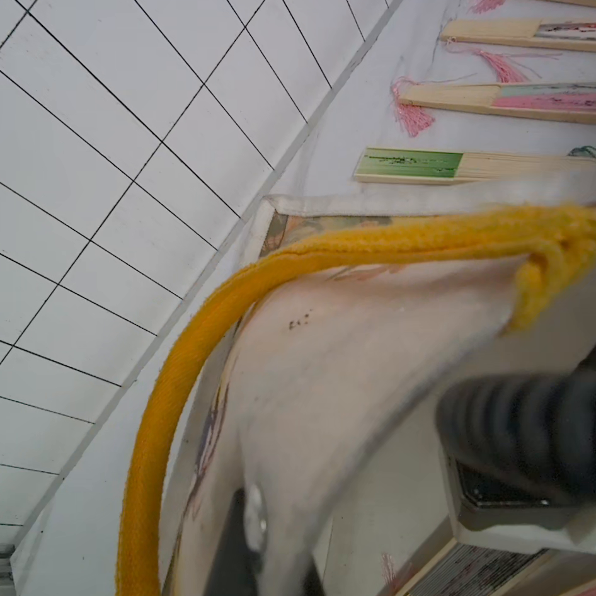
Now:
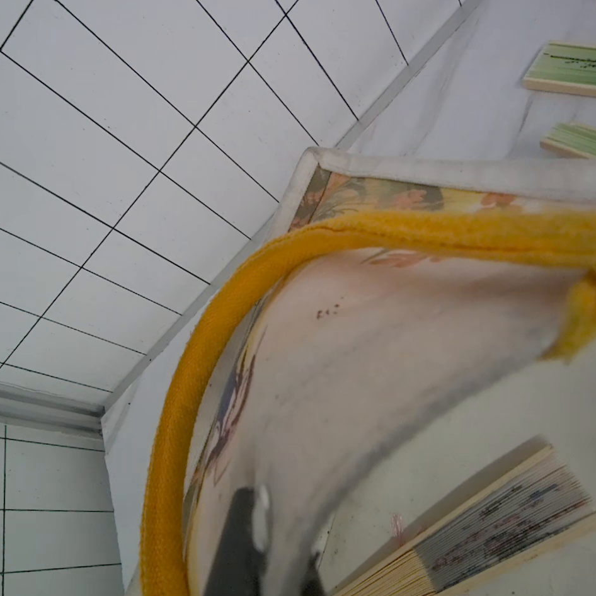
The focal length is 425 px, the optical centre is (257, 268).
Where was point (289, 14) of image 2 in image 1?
[166, 140]
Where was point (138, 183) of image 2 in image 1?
[38, 297]
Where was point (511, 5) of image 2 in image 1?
[339, 122]
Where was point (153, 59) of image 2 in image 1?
[45, 186]
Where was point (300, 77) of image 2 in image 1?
[183, 189]
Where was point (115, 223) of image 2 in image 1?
[17, 339]
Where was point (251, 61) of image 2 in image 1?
[137, 180]
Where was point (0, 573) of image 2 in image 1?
out of view
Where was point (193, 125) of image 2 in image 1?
[89, 238]
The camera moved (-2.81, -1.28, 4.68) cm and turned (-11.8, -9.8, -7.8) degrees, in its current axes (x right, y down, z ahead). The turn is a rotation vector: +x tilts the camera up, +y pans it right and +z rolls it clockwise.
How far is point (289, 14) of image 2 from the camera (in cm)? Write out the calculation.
Match in image 1: (166, 140)
Lens distortion: small, but non-square pixels can throw off triangulation
Depth ≈ 40.3 cm
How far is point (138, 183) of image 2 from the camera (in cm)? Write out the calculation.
Match in image 1: (38, 297)
Lens distortion: small
With the camera's turn undone = (38, 297) rotated by (11.8, 9.8, 7.8) degrees = (125, 186)
Shift in x = 125 - 138 = -13 px
Pixels from centre = 125 - 257 = -132 px
Depth = (focal length · move right - pixels from centre · move ahead) / shift = (425 · (-2.81) - (-132) · 4.68) / (-13) = (-1194.25 - (-617.76)) / (-13) = -576.49 / (-13) = 44.3 cm
